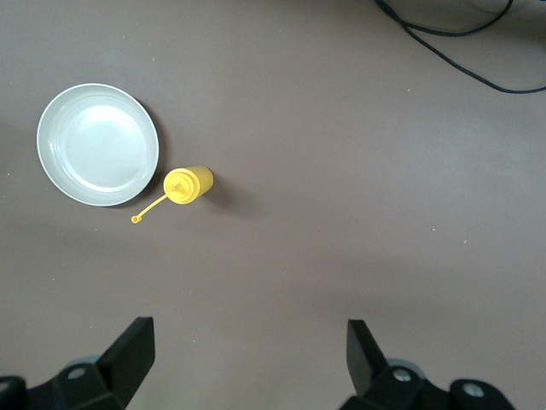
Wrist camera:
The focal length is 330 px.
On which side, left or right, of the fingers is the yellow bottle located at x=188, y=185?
left

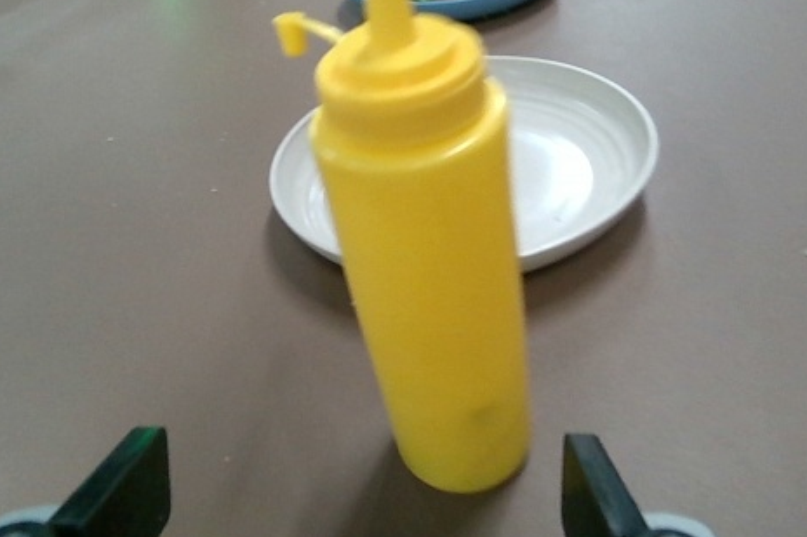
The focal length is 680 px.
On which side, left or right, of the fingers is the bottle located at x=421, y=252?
right

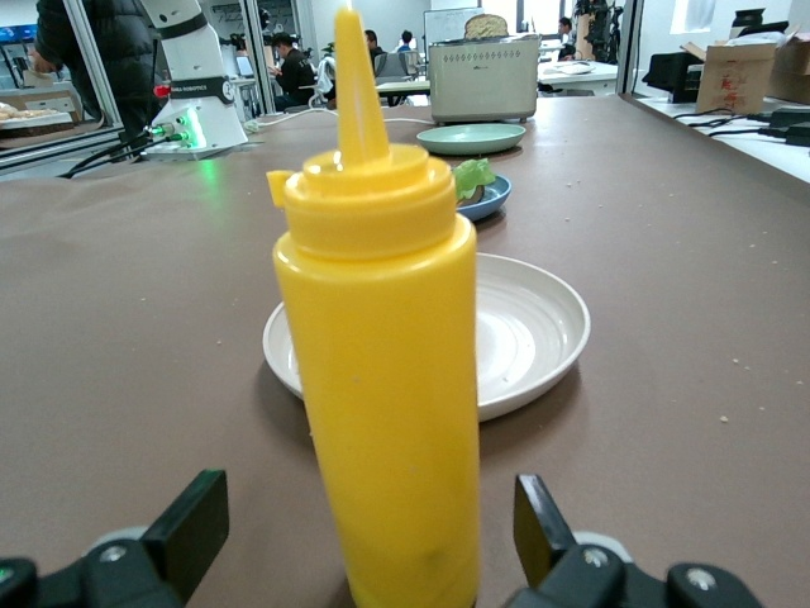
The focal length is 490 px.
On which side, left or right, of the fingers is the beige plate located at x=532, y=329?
right

